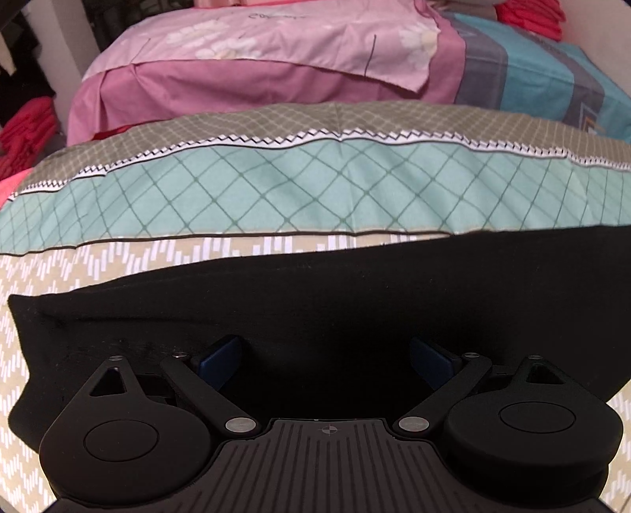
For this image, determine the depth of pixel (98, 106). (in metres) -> 0.520 m
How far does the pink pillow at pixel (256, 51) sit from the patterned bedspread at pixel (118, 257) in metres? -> 0.568 m
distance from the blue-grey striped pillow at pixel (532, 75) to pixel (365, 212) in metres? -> 0.755 m
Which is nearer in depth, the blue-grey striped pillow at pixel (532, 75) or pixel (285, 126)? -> pixel (285, 126)
